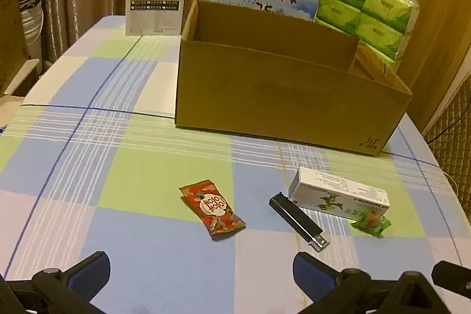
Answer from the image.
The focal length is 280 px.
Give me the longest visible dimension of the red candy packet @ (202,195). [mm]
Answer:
63 mm
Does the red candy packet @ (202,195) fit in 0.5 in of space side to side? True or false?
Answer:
false
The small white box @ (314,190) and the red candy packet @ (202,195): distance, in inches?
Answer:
4.9 in
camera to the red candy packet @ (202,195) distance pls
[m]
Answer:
0.287 m
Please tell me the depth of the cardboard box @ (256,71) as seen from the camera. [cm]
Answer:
30.5 cm
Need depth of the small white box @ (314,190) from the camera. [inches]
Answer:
11.5 in
